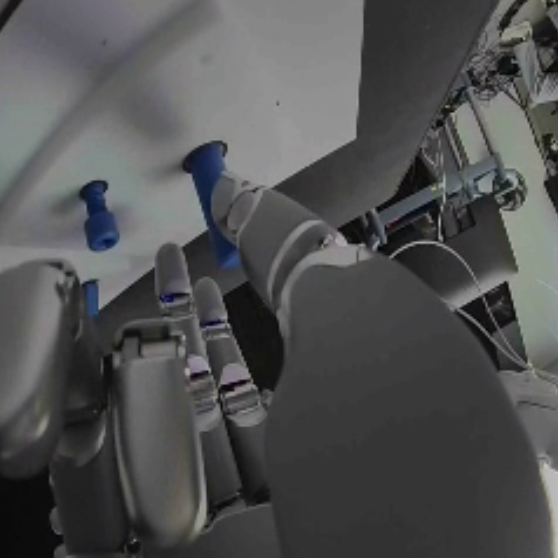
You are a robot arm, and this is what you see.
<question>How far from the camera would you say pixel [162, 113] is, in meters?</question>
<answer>Roughly 0.103 m.</answer>
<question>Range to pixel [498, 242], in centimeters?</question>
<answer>Roughly 129.0 cm.</answer>
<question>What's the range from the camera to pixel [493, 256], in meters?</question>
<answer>Roughly 1.303 m.</answer>
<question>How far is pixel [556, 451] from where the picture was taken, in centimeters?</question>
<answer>Roughly 29.4 cm.</answer>
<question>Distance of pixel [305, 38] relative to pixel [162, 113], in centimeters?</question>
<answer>Roughly 5.9 cm.</answer>
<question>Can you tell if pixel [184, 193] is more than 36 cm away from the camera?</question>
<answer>No.</answer>
